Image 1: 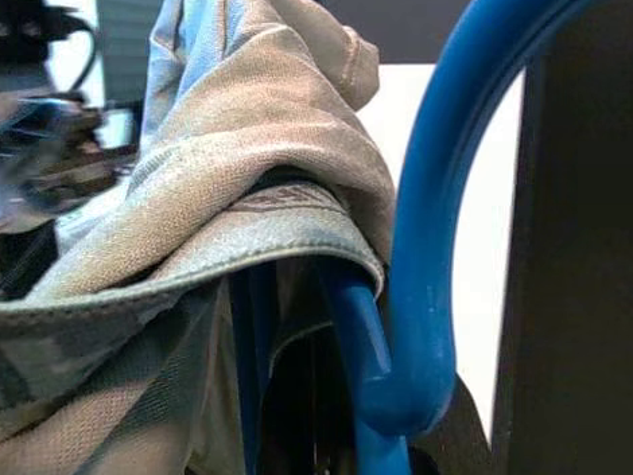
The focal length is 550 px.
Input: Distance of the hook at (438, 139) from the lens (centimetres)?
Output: 6.2
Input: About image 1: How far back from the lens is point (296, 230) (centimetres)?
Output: 7.4
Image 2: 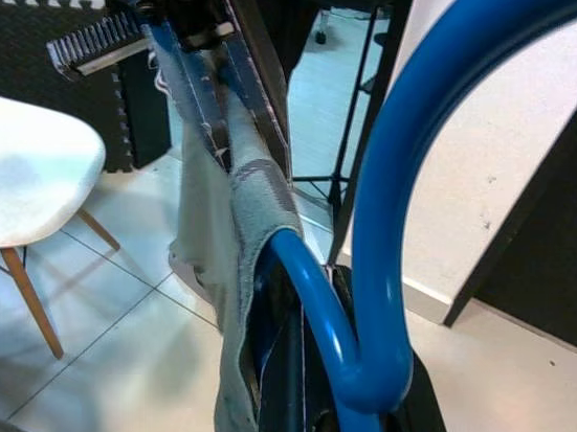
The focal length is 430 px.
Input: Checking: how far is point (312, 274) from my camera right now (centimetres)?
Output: 7.9
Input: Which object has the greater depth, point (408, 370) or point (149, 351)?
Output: point (149, 351)
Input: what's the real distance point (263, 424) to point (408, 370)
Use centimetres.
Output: 2.6
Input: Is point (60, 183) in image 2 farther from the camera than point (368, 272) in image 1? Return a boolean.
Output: True
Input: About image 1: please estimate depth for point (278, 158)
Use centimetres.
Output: 8.6
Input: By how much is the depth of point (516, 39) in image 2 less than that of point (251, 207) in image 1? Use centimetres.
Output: 2.1
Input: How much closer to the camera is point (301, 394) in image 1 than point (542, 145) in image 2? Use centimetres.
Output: 67.2
